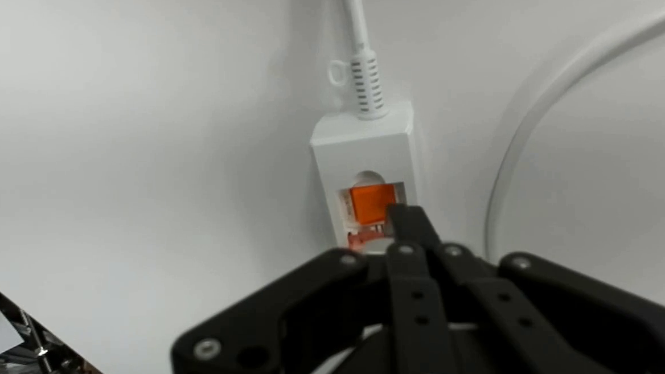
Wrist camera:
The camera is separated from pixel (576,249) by 10 inches.
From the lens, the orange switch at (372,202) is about 8 inches away.
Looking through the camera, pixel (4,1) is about 9 inches away.
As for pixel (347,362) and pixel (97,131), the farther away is pixel (97,131).
